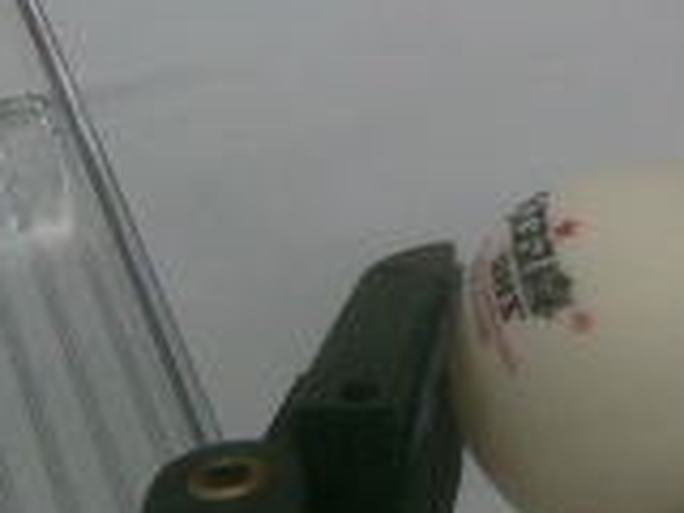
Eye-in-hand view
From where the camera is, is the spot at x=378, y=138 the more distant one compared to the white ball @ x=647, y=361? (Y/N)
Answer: Y
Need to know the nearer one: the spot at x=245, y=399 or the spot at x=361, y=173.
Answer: the spot at x=245, y=399
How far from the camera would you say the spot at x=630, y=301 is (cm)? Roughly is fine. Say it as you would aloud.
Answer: seven centimetres
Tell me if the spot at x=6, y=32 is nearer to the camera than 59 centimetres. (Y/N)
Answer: Y
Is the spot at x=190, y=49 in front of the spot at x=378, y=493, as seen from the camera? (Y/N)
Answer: N
